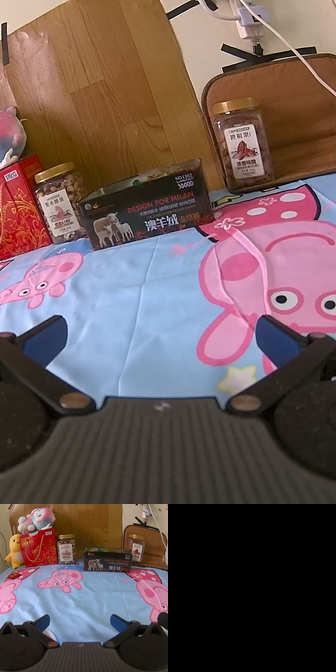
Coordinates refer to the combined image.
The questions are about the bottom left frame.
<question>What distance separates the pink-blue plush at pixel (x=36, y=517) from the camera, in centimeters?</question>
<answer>34.4 cm</answer>
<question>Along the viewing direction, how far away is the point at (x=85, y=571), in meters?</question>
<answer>0.382 m</answer>
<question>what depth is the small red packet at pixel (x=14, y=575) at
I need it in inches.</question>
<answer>15.1 in</answer>
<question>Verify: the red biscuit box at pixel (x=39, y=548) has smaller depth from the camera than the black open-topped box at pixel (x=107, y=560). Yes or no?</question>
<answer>no</answer>
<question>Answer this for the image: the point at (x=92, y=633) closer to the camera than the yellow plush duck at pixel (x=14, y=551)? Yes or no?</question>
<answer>yes</answer>
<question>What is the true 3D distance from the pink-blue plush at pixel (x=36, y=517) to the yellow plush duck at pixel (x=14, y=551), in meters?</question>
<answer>0.238 m</answer>
